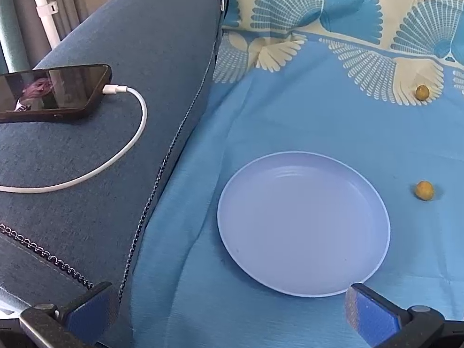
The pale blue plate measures 19 centimetres across.
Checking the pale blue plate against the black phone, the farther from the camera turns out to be the pale blue plate.
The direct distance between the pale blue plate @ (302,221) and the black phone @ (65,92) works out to 28 centimetres.
